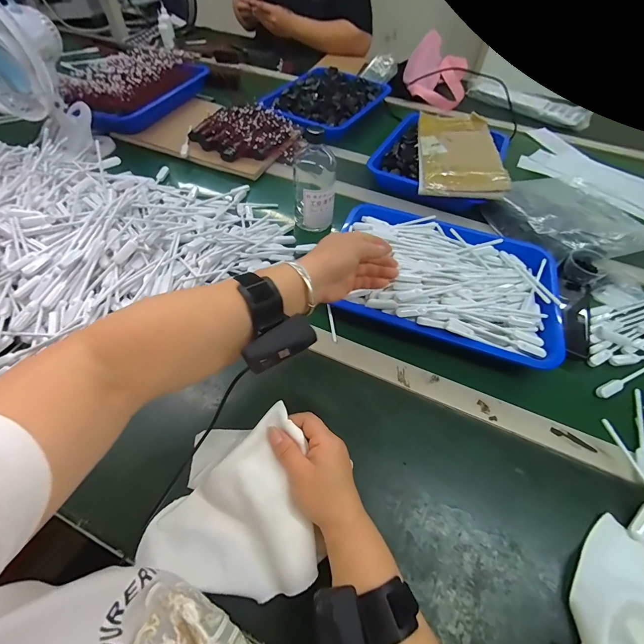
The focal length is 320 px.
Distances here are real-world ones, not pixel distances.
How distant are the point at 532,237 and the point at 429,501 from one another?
525 millimetres

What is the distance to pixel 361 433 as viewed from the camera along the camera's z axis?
0.40m

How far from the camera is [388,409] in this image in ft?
1.38

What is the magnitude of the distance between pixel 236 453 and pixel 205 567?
0.372 ft

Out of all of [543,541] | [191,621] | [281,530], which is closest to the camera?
[191,621]

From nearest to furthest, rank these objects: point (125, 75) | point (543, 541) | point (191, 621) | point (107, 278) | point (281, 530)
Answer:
point (191, 621)
point (281, 530)
point (543, 541)
point (107, 278)
point (125, 75)

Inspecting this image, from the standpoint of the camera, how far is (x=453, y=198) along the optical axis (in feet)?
2.13

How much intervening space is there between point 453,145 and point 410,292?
46.4cm

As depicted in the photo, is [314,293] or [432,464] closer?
[314,293]

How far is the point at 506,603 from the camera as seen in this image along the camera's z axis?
311 millimetres

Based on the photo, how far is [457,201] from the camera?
662 mm

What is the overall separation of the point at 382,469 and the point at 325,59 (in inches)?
58.32

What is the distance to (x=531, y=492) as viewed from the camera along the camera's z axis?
372 millimetres

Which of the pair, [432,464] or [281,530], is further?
[432,464]

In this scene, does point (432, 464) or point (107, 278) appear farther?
point (107, 278)

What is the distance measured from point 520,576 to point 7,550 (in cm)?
42.1

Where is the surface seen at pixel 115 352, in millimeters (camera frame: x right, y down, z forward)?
(-158, 24, 245)

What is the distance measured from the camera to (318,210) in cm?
58.8

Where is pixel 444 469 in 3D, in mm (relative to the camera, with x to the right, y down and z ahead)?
(145, 175, 381)

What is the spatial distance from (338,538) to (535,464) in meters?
0.27

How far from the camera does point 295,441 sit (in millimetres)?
323

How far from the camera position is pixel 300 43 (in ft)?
4.04

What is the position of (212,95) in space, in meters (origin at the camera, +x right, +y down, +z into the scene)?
(-0.341, -0.702, 0.998)
